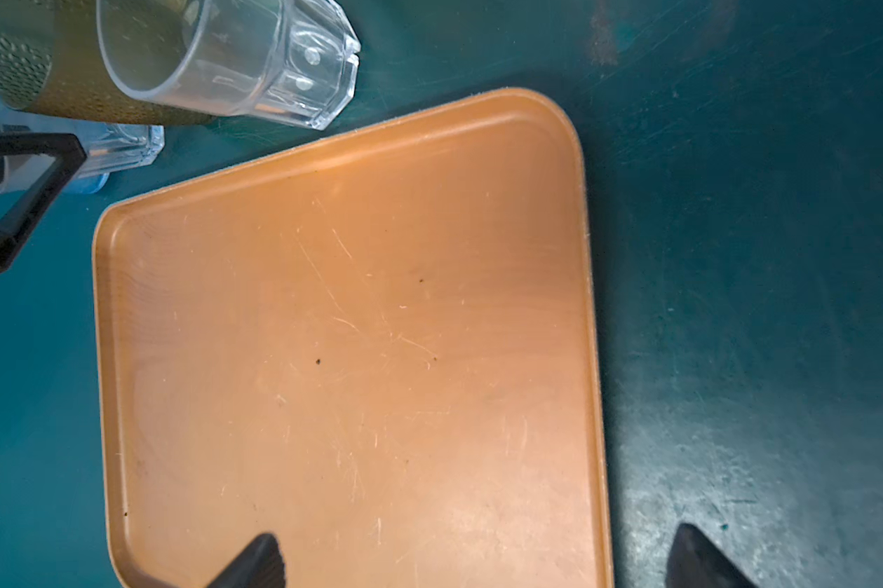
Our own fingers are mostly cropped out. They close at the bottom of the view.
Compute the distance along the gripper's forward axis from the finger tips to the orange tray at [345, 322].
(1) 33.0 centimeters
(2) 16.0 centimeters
(2)
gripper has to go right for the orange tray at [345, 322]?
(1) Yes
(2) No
(2)
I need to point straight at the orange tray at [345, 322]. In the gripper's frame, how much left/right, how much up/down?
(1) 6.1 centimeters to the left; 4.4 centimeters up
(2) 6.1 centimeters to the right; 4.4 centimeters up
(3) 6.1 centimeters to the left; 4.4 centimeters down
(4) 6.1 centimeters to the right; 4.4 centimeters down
(3)
